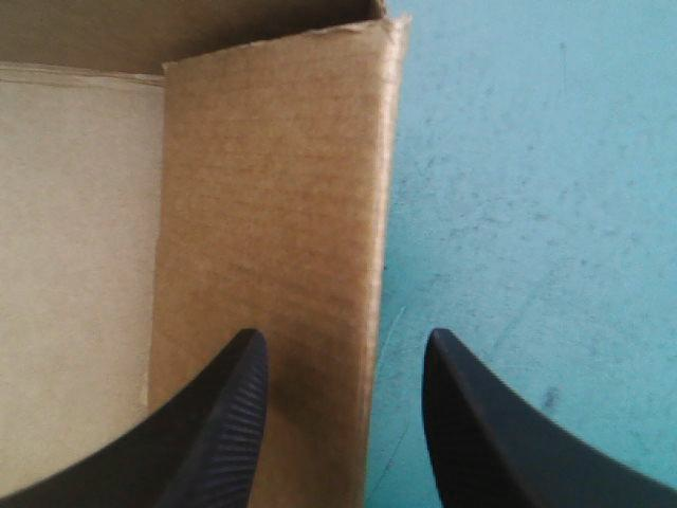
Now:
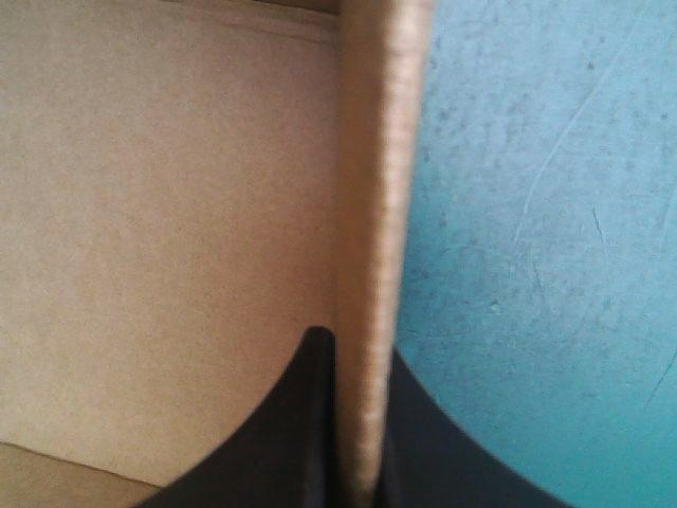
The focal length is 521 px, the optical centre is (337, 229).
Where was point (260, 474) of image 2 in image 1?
on the gripper
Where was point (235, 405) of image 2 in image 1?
out of view
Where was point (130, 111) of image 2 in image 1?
out of view
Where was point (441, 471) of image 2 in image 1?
on the gripper
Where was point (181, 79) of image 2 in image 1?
out of view
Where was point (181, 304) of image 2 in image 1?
out of view
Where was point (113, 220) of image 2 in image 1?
out of view
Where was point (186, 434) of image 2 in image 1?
out of view
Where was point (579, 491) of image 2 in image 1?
out of view
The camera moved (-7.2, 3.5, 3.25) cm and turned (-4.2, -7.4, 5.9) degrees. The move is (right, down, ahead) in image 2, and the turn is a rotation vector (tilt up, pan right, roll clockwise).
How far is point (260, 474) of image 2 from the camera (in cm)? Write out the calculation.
In image 1: it moves with the camera, so can't triangulate
Depth by eye ≈ 6.6 cm
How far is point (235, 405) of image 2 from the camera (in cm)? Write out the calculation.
In image 1: out of view, so can't triangulate
Depth by eye ≈ 20.0 cm
